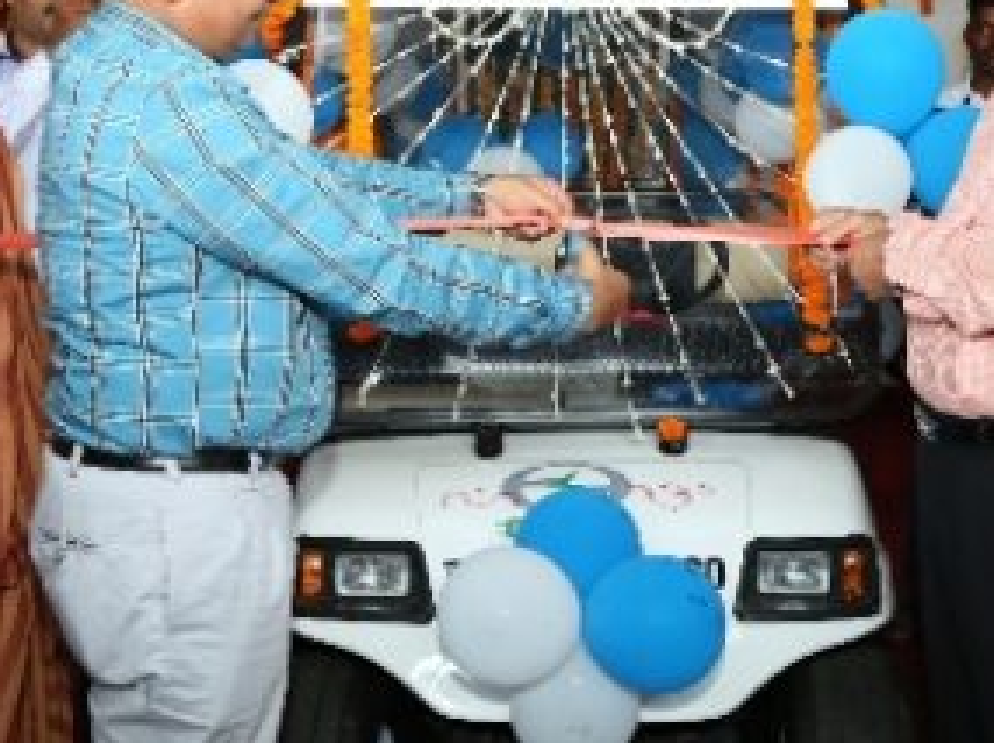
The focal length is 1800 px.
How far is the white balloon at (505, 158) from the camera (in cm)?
339.8
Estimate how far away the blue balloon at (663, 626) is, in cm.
248.0
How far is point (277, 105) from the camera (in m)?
3.096
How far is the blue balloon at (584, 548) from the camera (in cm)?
257.8
